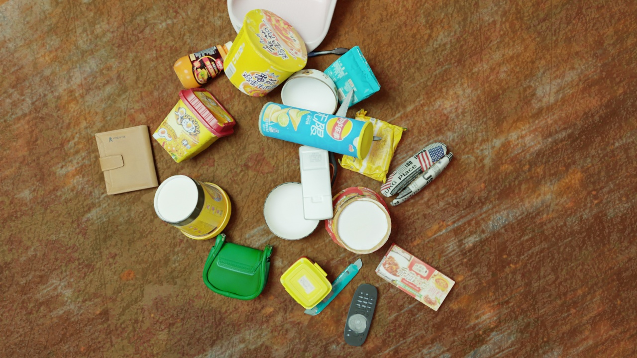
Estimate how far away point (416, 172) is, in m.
0.899
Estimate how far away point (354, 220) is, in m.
0.863
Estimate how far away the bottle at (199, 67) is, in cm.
92.4
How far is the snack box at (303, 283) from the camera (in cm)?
93.6
